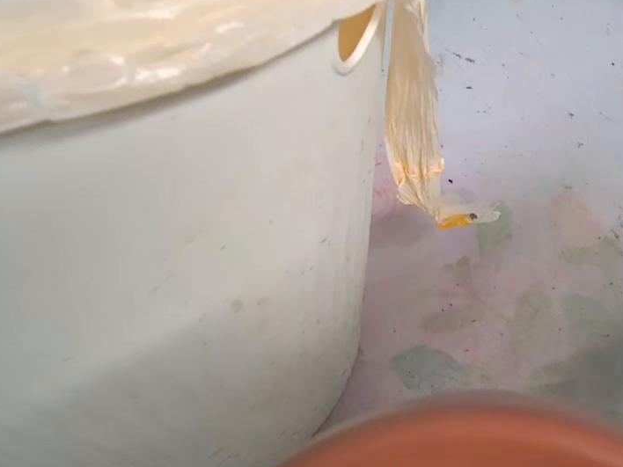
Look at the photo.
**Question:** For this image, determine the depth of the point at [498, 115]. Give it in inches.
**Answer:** Estimated at 18.8 in.

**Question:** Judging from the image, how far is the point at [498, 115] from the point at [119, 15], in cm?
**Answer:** Roughly 42.3 cm in a straight line.

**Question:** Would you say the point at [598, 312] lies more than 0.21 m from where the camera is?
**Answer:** Yep

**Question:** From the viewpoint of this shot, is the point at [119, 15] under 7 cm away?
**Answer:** Nope

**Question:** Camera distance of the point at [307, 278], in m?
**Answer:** The point at [307, 278] sits about 0.203 m away.

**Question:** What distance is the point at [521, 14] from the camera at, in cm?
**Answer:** That's 54.2 cm.

